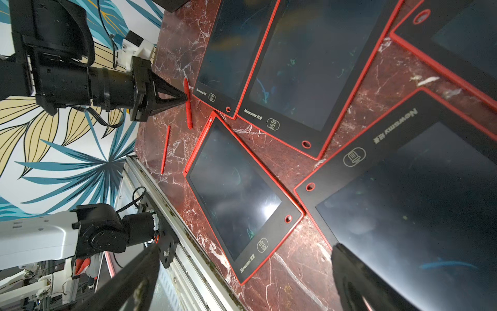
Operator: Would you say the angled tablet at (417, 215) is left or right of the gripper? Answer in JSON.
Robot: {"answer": "right"}
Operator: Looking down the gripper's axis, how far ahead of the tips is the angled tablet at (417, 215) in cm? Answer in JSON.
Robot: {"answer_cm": 4.3}
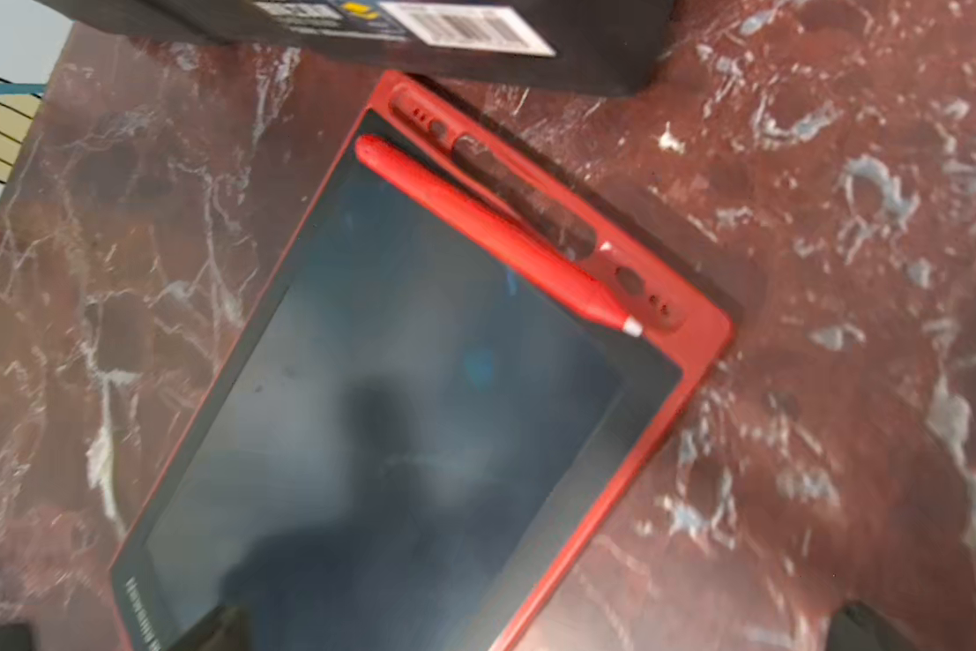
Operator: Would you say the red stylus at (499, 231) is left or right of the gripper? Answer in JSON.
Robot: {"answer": "left"}
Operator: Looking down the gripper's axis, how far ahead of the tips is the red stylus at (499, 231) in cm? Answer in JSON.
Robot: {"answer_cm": 9.2}
